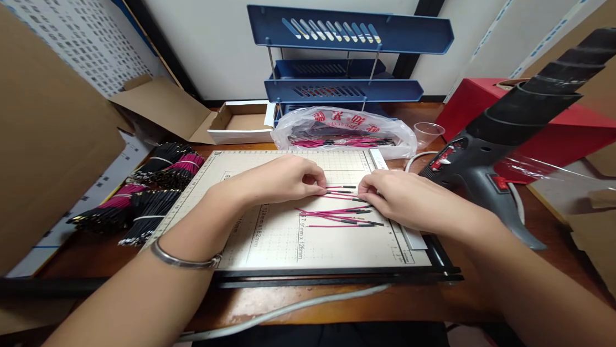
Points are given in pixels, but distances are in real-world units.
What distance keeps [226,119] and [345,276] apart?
54.9 cm

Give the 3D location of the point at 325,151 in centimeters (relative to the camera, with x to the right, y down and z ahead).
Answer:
(3.5, -5.8, 34.4)

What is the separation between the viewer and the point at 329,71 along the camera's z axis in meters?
0.513

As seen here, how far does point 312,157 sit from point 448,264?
10.45 inches

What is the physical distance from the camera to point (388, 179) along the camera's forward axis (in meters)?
0.192

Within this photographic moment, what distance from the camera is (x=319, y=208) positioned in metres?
0.250

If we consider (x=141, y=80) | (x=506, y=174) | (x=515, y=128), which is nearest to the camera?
(x=515, y=128)

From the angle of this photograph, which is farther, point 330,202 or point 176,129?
point 176,129

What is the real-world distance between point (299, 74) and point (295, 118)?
0.302 metres

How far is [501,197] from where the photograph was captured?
0.719ft

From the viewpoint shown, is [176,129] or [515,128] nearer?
[515,128]

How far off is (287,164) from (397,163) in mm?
287

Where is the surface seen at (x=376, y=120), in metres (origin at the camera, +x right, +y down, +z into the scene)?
(0.158, -0.160, 0.383)

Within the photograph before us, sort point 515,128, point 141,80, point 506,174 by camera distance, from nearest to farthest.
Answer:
1. point 515,128
2. point 506,174
3. point 141,80

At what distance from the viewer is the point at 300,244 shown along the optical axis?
21.6 cm

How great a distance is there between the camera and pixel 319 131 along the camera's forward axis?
17.75 inches

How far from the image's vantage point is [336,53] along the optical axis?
470 millimetres

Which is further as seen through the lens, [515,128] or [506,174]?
[506,174]

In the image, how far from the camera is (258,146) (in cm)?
43.6

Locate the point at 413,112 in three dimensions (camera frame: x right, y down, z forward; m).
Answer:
(0.385, -0.291, 0.597)

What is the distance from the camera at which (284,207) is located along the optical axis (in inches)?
9.94

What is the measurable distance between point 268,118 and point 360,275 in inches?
17.32

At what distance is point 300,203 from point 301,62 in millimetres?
542
